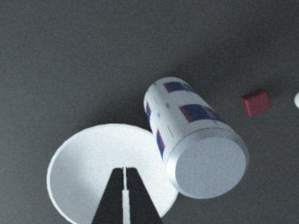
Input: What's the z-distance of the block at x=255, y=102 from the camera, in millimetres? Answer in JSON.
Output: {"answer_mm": 296}
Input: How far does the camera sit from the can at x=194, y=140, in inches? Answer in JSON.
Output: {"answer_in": 6.5}
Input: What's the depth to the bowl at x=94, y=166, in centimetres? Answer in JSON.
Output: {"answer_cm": 31.0}
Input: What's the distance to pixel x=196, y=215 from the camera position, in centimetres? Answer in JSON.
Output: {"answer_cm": 36.3}
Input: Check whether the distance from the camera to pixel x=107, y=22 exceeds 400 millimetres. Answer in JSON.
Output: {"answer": false}
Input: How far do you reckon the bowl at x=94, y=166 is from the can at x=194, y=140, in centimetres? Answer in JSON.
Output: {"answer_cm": 17.8}
